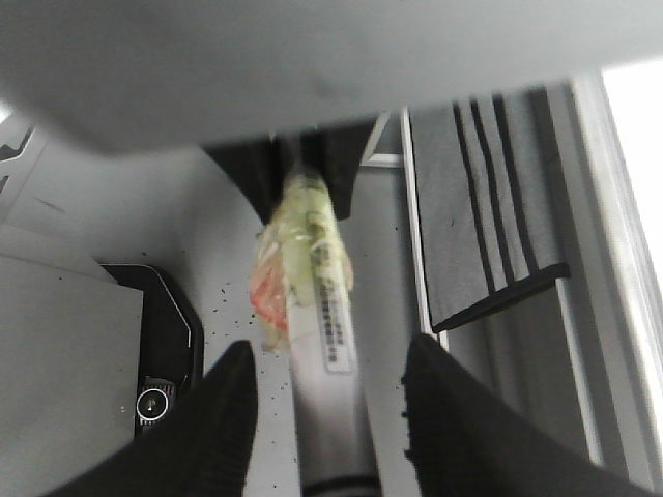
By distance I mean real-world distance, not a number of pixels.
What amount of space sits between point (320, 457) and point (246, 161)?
68 millimetres

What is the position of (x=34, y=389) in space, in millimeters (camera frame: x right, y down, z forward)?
(-339, 172, 578)

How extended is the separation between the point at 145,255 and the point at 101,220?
12.4 cm

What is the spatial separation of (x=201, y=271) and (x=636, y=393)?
0.926 metres

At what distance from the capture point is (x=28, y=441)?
559 mm

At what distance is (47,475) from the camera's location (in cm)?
58.3

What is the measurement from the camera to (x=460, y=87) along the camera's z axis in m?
0.065

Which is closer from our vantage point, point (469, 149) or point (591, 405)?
point (591, 405)

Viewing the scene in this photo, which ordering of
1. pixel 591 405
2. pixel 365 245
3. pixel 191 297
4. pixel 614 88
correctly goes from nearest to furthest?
pixel 614 88, pixel 591 405, pixel 191 297, pixel 365 245

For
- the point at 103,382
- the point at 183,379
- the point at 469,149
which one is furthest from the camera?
the point at 183,379

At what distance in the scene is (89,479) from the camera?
0.065m

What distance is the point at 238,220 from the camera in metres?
1.147

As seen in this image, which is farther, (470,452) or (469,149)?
(469,149)

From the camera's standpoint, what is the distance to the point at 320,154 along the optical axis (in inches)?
5.20

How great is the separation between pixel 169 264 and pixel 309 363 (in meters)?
1.044

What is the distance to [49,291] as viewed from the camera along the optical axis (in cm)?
61.9

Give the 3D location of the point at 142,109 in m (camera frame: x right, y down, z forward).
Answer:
(-0.025, -0.017, 0.066)

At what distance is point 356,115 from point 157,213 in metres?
1.120

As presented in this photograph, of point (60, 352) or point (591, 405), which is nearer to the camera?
point (591, 405)

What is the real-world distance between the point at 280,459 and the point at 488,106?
78.6 centimetres

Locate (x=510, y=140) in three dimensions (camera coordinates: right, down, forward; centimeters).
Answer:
(16.2, -9.0, 47.2)

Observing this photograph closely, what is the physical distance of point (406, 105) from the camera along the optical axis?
68 millimetres

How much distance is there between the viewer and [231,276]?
1098mm
